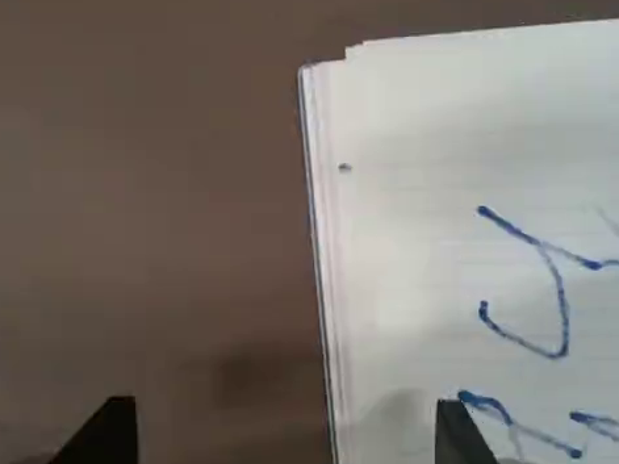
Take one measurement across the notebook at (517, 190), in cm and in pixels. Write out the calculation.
Physical size ≈ 13.7 cm
Edges: (516, 28), (520, 457)
Size in pixels = √((520 - 516)² + (457 - 28)²) = 429 px
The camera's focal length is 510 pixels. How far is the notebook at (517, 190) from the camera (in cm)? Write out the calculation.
Distance = focal length × physical size / size in pixels = 510 × 13.7 / 429 = 16.3 cm
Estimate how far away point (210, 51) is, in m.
0.164
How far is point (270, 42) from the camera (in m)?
0.163
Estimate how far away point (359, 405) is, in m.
0.169
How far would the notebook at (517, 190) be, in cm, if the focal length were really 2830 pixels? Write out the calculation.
Distance = focal length × physical size / size in pixels = 2830 × 13.7 / 429 = 90.4 cm
